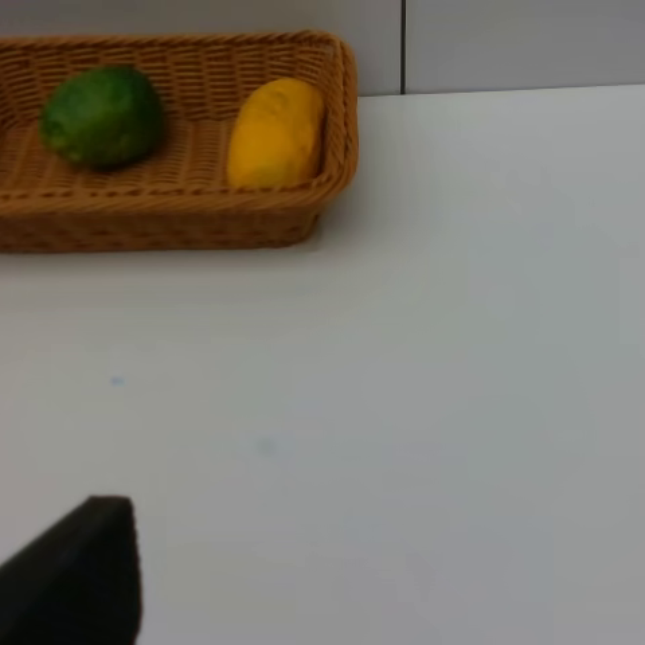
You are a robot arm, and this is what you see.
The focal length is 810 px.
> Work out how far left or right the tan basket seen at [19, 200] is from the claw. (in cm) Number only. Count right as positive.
-21.4
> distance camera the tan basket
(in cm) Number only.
47.8
